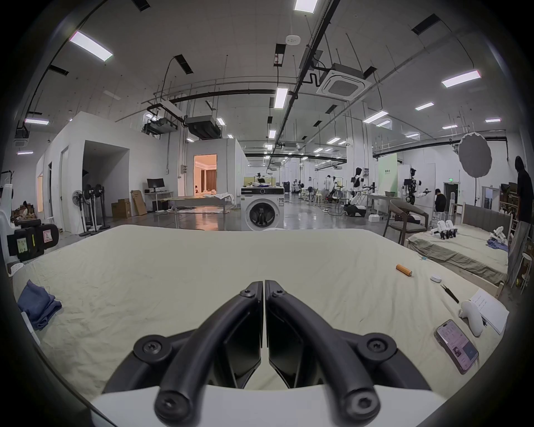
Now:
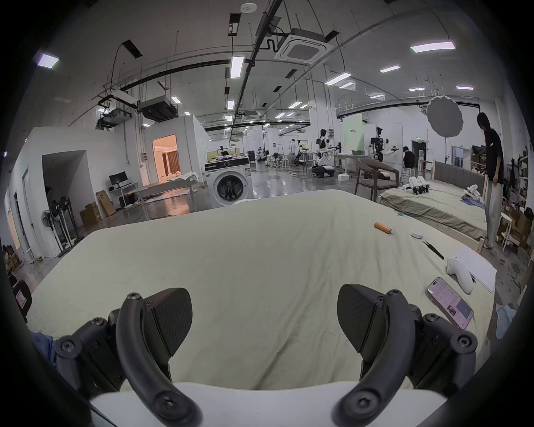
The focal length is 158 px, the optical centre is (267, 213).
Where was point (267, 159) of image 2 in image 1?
[301, 192]
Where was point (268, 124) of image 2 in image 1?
[306, 158]
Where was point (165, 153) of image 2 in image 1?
[204, 170]
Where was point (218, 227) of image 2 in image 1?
[246, 248]
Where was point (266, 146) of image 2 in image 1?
[301, 179]
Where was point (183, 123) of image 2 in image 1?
[225, 145]
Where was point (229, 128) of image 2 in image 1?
[268, 156]
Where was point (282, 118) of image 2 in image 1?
[320, 153]
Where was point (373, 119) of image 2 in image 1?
[408, 160]
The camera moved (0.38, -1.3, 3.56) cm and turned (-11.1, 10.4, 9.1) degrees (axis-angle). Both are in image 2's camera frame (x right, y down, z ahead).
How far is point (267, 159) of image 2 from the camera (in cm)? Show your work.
Same point in image 1: (301, 192)
Lens distortion: small
Corrected for the turn = (301, 192) rotated by (11.1, -10.4, -9.1) degrees = (266, 157)
Parallax in y = 157 - 159 = -2 px, too small to triangulate
Depth by eye ≈ 743.2 cm
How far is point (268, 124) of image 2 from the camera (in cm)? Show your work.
Same point in image 1: (306, 158)
Lens distortion: too large to triangulate
Depth by eye ≈ 741.9 cm
